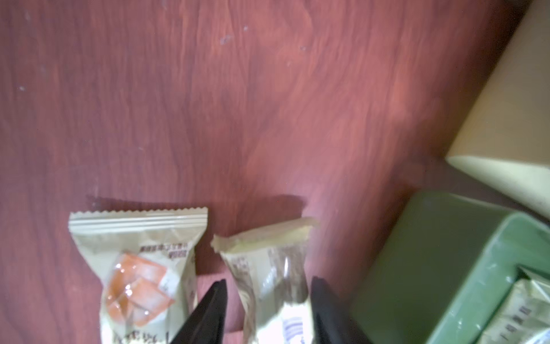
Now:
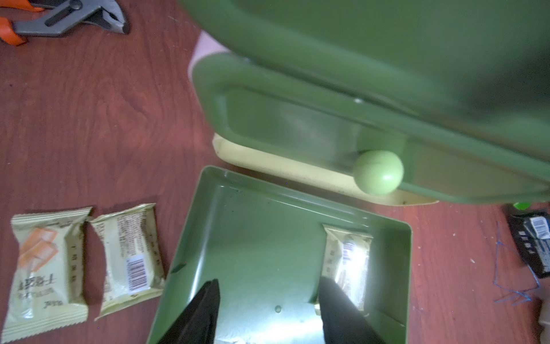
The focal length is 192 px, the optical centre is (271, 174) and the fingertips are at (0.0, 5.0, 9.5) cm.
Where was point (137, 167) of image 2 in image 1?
[284, 139]
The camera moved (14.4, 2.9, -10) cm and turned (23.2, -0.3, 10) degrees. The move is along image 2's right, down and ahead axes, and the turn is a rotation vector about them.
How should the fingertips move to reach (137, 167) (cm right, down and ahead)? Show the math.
Same point in image 1: (284, 139)
Lens distortion: small
Without the rotation = (284, 139) rotated by (-23.2, 0.3, -10) degrees = (286, 216)
Parallax in x = 286 - 137 = 149 px
Pixels from centre = 286 - 271 = 15 px
Depth = (focal length · move right - pixels from centre · move ahead) / parallax = (192 · 14.4 - 15 · (-10)) / 149 = (2764.8 - (-150)) / 149 = 2914.8 / 149 = 19.6 cm
Right of the camera = (x - centre x) · depth / focal length = (137 - 271) · 19.6 / 192 = -13.7 cm
Down from the camera = (y - centre y) · depth / focal length = (167 - 174) · 19.6 / 192 = -0.7 cm
Offset = (right, down, depth) - fingertips = (-13.7, -0.7, 19.6) - (0.0, 5.0, 9.5) = (-13.7, -5.7, 10.1) cm
Between the fingers? no
